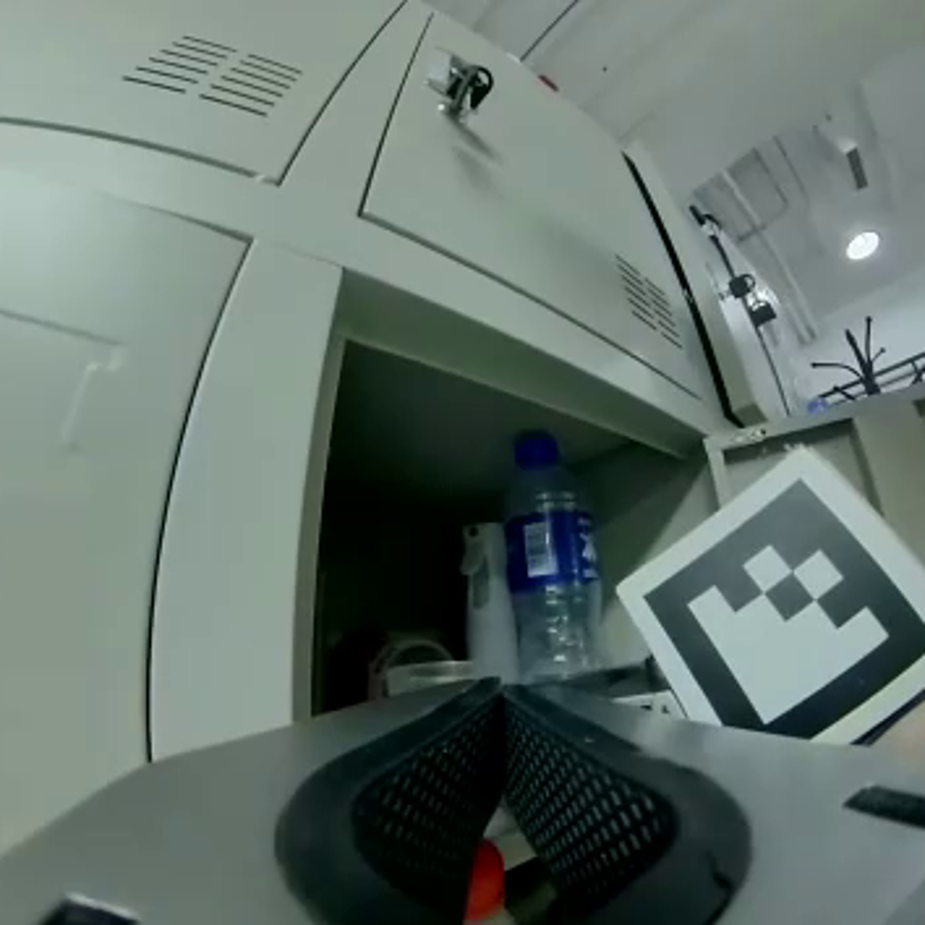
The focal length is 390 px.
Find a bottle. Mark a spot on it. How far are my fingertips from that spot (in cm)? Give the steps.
Where the fingertips would meet: at (532, 661), depth ≈ 11.0 cm
Bottle: at (547, 523), depth ≈ 24.9 cm
Forward = object depth - fingertip depth = 24.9 - 11.0 = 13.9 cm
Right of the fingertips ≈ 1.8 cm
Down from the fingertips ≈ -2.6 cm
Distance = sqrt(forward^2 + right^2 + down^2) = sqrt(13.9^2 + 1.8^2 + (-2.6)^2) = 14.3 cm
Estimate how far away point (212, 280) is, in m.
0.086
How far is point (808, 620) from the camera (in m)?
0.074
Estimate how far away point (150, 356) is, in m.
0.072
